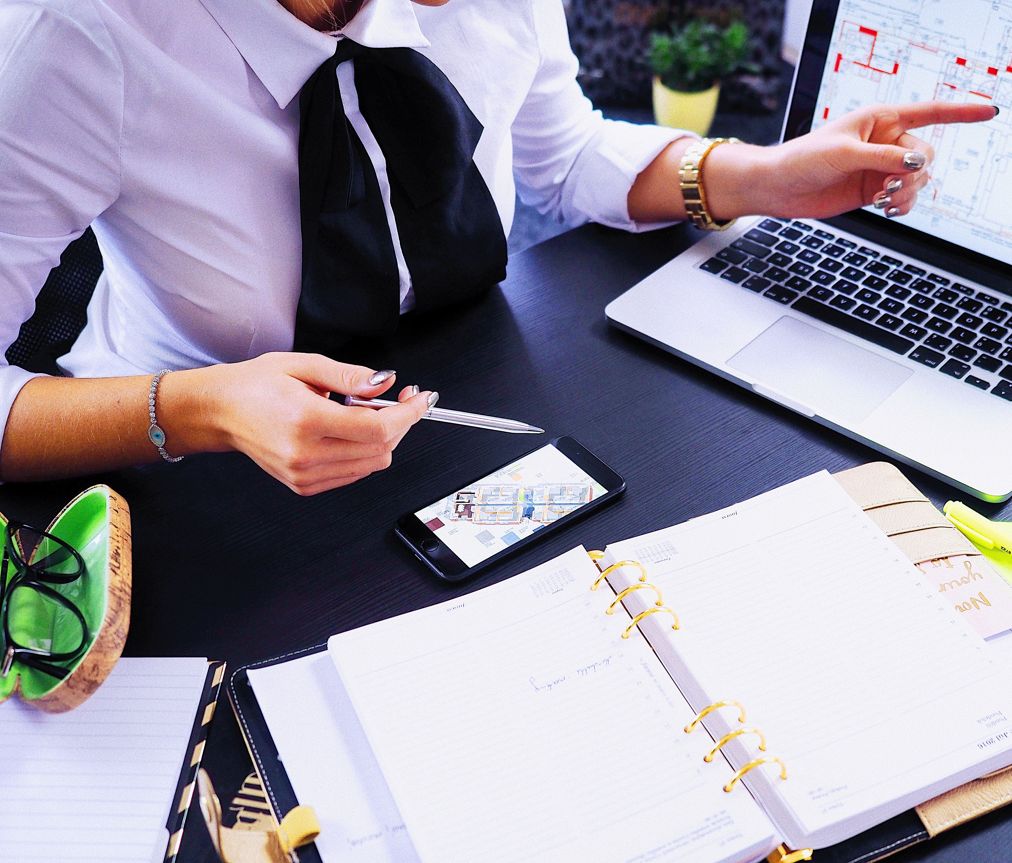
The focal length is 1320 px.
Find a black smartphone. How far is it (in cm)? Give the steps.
Position in the image: (509, 509)
Edge pixels: (414, 551), (606, 466)
Apparent size = sqrt((606 - 414)^2 + (551 - 466)^2) = 210 px
Physical size: about 12.9 cm
Distance from the camera = focal length * physical size / apparent size = 1320 * 12.9 / 210 = 81.1 cm
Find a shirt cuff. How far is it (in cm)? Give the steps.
Position in the image: (614, 173)
Edge pixels: (577, 223), (651, 126)
Apparent size = sqrt((651 - 577)^2 + (223 - 126)^2) = 122 px
Physical size: about 9.6 cm
Distance from the camera = focal length * physical size / apparent size = 1320 * 9.6 / 122 = 103.9 cm
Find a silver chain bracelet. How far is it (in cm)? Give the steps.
Position in the image: (154, 421)
Edge pixels: (155, 375), (165, 460)
Apparent size = sqrt((165 - 155)^2 + (460 - 375)^2) = 86 px
Physical size: about 5.3 cm
Distance from the camera = focal length * physical size / apparent size = 1320 * 5.3 / 86 = 81.3 cm
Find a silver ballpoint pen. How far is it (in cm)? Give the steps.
Position in the image: (451, 416)
Edge pixels: (344, 398), (542, 430)
Apparent size = sqrt((542 - 344)^2 + (430 - 398)^2) = 201 px
Physical size: about 12.8 cm
Distance from the camera = focal length * physical size / apparent size = 1320 * 12.8 / 201 = 84.1 cm
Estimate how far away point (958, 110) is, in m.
0.876
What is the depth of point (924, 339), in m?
0.890
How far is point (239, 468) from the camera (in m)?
0.846
